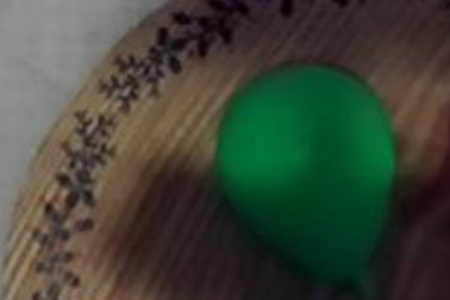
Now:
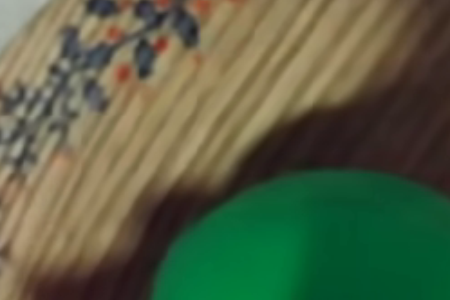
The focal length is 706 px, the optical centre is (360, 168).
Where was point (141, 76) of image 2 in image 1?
[201, 56]
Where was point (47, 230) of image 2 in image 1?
[139, 138]
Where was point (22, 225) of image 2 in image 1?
[124, 135]
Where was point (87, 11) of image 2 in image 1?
[174, 20]
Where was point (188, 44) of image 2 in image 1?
[226, 41]
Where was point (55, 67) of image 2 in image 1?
[153, 49]
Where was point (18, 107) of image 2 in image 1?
[130, 68]
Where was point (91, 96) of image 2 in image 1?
[172, 65]
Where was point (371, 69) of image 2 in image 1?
[319, 56]
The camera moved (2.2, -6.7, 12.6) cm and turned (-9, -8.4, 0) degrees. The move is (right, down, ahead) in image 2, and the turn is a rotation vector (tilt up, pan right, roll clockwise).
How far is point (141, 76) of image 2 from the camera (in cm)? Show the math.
Match in image 1: (201, 56)
Lens distortion: too large to triangulate
Depth ~ 13.8 cm
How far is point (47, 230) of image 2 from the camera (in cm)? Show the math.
Match in image 1: (139, 138)
Lens distortion: too large to triangulate
Depth ~ 14.2 cm
